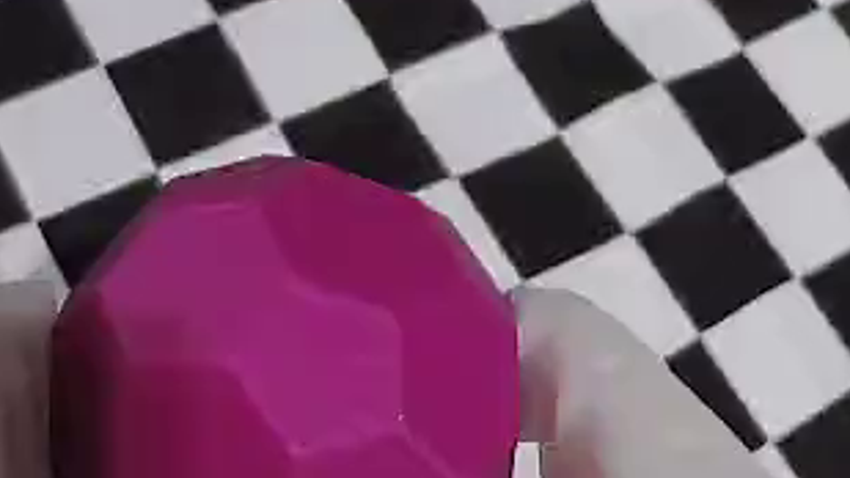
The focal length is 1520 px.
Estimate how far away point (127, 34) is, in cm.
23.7
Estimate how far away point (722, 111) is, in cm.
24.6
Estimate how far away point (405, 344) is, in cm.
11.0
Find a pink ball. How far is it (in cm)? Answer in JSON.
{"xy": [290, 350], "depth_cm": 10.8}
